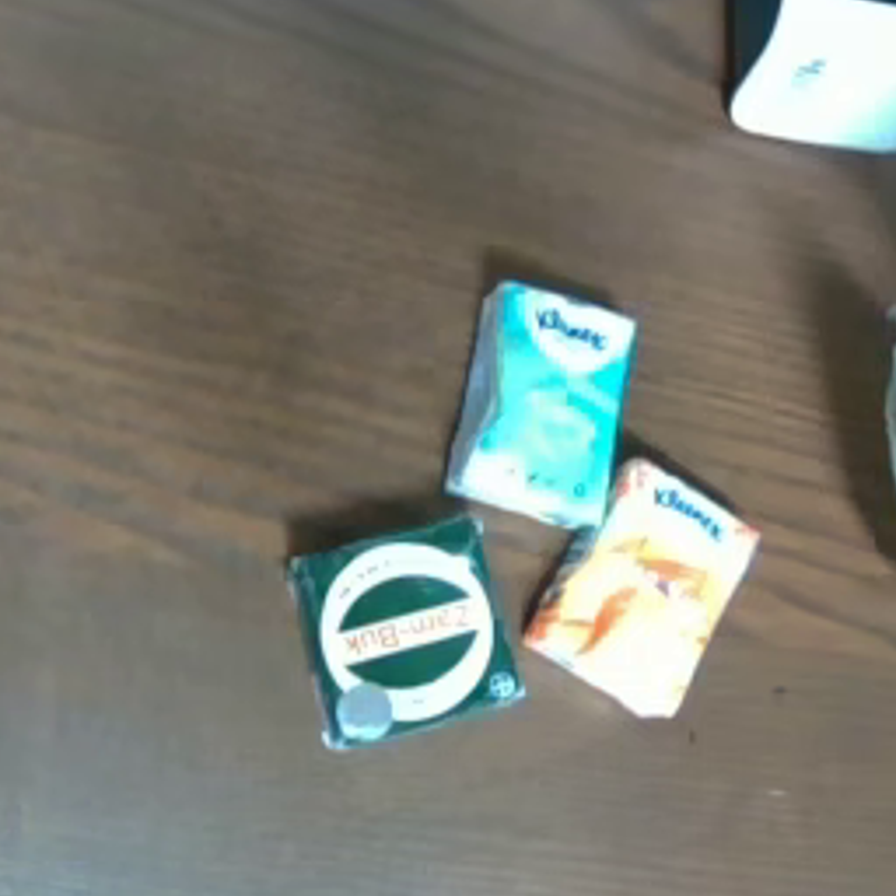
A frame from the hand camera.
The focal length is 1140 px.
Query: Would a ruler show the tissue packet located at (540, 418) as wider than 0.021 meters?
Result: yes
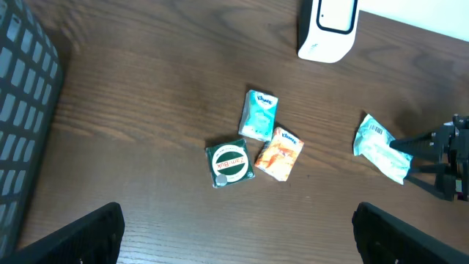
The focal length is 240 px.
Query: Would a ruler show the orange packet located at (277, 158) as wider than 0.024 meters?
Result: yes
